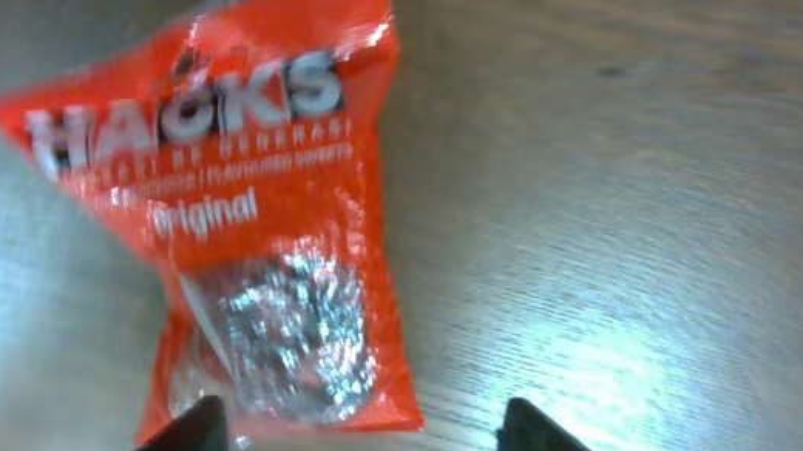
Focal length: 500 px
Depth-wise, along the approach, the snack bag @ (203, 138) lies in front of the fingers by 6.2 cm.
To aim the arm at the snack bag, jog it 4.3 cm to the left and 4.0 cm up.
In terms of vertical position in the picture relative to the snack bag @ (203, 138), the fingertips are further down.
